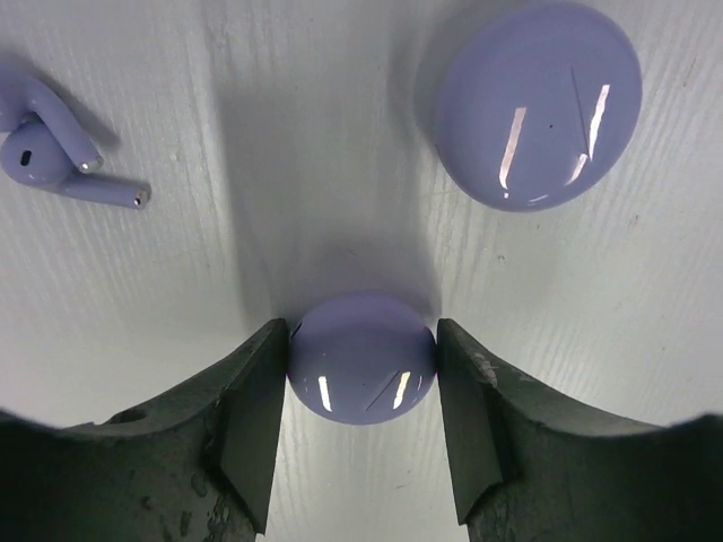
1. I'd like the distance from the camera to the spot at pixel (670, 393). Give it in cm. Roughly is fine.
18 cm.
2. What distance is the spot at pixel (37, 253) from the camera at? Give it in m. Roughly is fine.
0.13 m.
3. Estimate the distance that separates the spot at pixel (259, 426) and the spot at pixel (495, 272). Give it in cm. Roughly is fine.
9 cm.
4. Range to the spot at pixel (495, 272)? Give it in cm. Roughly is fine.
14 cm.
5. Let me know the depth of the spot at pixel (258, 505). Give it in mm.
112 mm.
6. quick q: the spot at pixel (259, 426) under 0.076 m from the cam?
No.
